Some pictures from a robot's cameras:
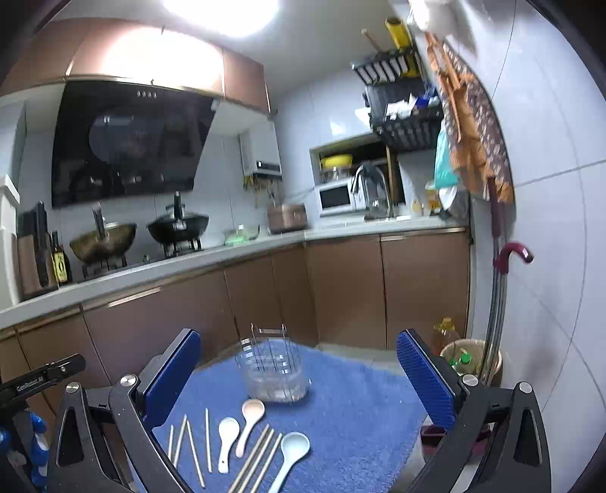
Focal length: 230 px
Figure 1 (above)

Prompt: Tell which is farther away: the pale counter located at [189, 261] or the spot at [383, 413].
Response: pale counter located at [189, 261]

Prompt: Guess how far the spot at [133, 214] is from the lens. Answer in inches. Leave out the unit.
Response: 40.5

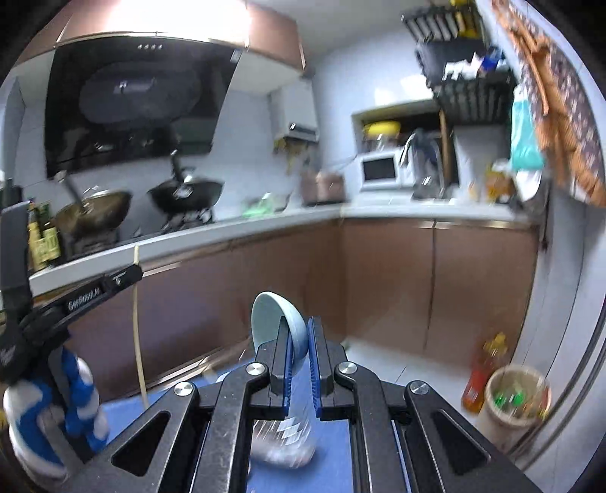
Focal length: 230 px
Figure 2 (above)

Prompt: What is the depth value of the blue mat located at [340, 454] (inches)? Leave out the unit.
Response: 10.8

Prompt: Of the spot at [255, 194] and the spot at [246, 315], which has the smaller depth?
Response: spot at [246, 315]

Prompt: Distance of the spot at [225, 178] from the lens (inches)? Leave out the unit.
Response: 48.3

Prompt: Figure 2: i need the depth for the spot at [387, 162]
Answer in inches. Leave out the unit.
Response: 52.4

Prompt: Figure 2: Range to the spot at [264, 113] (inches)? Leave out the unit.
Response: 52.9

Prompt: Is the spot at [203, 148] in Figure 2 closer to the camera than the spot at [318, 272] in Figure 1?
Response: Yep

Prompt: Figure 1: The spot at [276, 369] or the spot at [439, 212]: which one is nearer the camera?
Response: spot at [276, 369]

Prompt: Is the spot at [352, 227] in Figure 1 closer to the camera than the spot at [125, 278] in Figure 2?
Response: Nope

